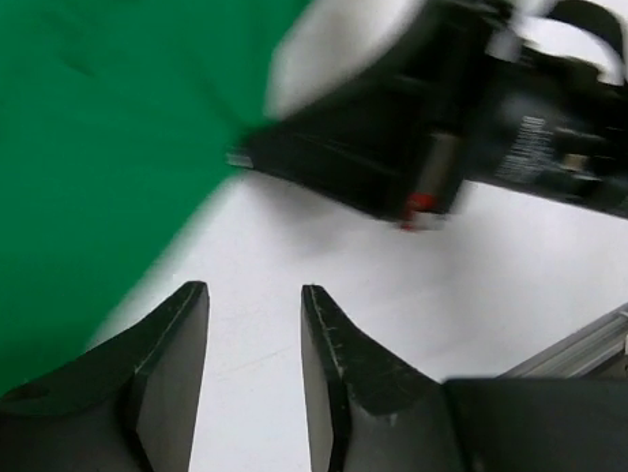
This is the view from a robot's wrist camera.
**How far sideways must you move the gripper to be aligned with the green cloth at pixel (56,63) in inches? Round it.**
left: 3in

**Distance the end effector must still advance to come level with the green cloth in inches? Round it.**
4in

